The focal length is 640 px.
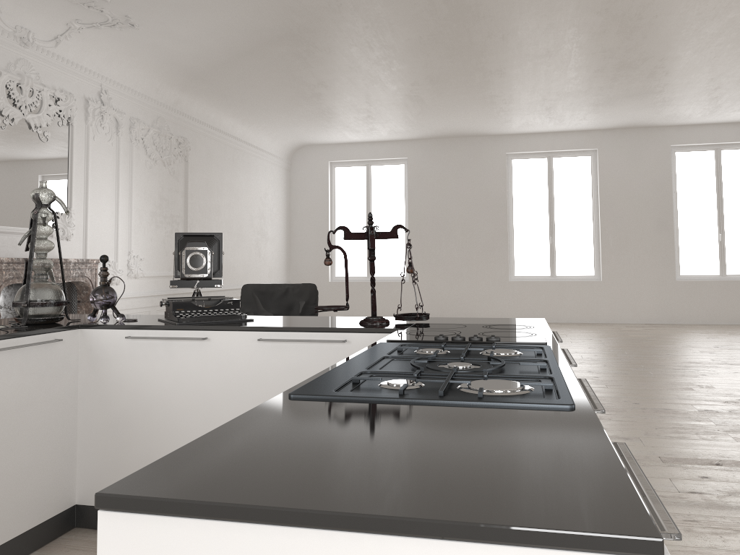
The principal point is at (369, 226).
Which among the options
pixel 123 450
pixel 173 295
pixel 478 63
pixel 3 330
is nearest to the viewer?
pixel 3 330

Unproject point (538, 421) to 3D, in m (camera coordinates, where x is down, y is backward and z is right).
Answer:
(0.30, -1.00, 0.26)

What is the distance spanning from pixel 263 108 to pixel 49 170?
4.46 meters

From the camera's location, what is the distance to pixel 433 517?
2.03 ft

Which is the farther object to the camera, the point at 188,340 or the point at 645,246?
the point at 645,246

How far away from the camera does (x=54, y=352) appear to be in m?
2.70

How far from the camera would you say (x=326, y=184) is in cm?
1394

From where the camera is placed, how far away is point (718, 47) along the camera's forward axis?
7.93 metres

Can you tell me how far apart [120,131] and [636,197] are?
9.50 metres

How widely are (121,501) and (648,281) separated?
511 inches

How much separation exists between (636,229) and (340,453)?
12.8m

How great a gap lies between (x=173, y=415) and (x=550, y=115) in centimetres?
1001

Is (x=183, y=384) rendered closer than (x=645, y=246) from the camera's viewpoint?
Yes

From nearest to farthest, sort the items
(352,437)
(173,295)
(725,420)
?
1. (352,437)
2. (725,420)
3. (173,295)

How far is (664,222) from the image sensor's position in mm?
12359

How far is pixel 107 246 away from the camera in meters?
7.76

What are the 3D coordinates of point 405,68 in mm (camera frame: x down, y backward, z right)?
(-2144, -8663, 485)

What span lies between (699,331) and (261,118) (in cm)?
843

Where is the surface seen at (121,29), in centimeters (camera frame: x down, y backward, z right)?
(-219, -711, -276)

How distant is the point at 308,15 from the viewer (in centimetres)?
682

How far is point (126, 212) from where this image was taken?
321 inches

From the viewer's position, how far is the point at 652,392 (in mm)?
5649
